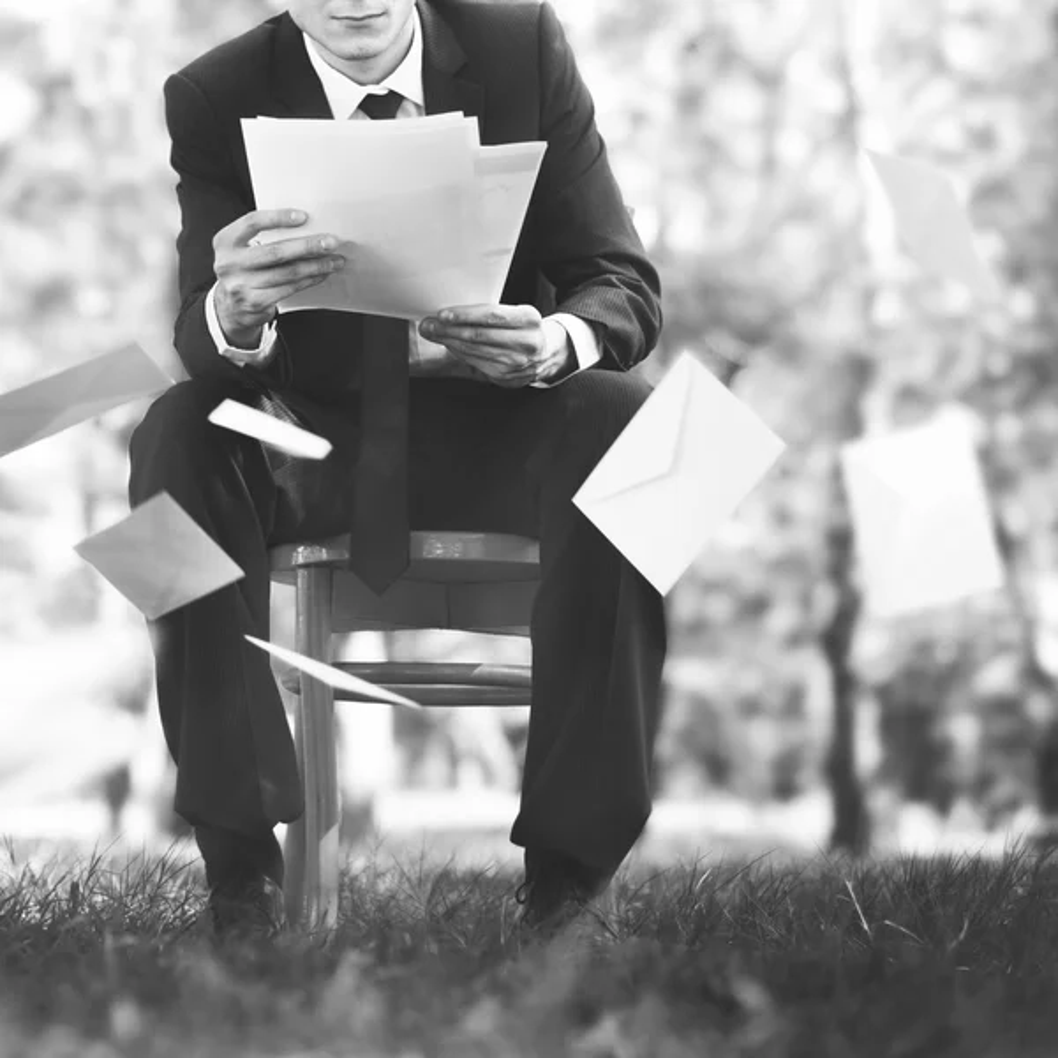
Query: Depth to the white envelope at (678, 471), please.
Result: Roughly 7.5 feet.
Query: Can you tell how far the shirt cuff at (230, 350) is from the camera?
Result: 7.9 feet from the camera.
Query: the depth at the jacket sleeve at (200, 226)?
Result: Around 8.4 feet.
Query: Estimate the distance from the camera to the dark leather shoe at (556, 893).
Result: The camera is 7.6 feet from the dark leather shoe at (556, 893).
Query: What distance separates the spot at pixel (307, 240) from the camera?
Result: Somewhere near 7.4 feet.
